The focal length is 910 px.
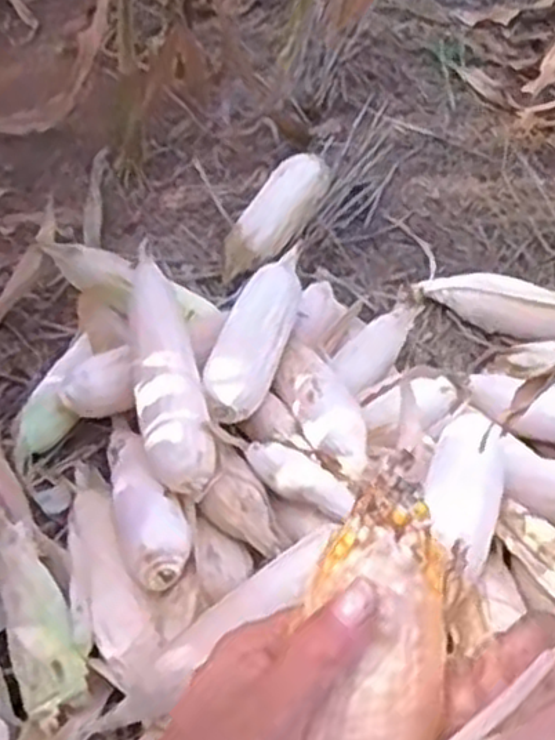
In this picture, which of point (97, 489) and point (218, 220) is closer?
point (97, 489)

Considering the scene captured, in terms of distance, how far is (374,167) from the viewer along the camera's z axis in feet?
4.291

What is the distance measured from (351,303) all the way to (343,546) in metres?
0.732

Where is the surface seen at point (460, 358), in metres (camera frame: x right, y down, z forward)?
(0.214, -0.014, 1.058)

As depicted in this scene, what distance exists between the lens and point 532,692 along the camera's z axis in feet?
1.093

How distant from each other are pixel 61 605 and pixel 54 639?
0.026 m

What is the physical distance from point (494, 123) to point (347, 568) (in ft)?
3.945

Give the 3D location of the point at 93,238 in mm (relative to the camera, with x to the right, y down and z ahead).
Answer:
(-234, -169, 1160)

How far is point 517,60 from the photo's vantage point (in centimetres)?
155.2

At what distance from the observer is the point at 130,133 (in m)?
1.252

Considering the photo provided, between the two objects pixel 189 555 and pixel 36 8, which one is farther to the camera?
pixel 36 8

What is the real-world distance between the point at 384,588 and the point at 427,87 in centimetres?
128.6

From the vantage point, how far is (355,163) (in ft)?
4.273

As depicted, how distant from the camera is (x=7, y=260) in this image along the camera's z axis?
1.142 metres

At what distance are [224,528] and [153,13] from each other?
980 mm

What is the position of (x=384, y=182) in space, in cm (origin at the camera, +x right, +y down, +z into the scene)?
(15.4, -26.9, 128.8)

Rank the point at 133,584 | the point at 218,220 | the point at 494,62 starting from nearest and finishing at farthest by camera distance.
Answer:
the point at 133,584 → the point at 218,220 → the point at 494,62

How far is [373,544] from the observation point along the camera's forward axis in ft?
1.118

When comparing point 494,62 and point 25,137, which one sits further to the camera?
point 494,62

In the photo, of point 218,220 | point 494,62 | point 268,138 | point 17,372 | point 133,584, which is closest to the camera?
point 133,584

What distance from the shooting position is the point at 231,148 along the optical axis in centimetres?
129.7

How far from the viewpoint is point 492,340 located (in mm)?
1090

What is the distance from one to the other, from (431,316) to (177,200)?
1.291 ft
